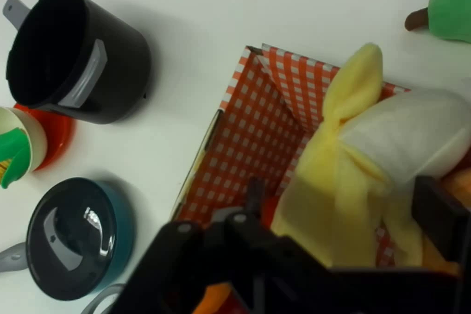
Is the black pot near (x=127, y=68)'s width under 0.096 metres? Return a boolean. false
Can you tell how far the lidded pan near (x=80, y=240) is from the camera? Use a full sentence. From the lens, the lidded pan near (x=80, y=240) is about 32 centimetres away.
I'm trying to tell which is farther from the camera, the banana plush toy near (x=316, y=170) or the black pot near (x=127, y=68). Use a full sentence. In terms of distance to the camera, between the banana plush toy near (x=316, y=170) and the black pot near (x=127, y=68) the larger belongs to the black pot.
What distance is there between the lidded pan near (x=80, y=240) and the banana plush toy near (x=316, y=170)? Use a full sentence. The Euclidean distance from the lidded pan near (x=80, y=240) to the banana plush toy near (x=316, y=170) measures 26 centimetres.
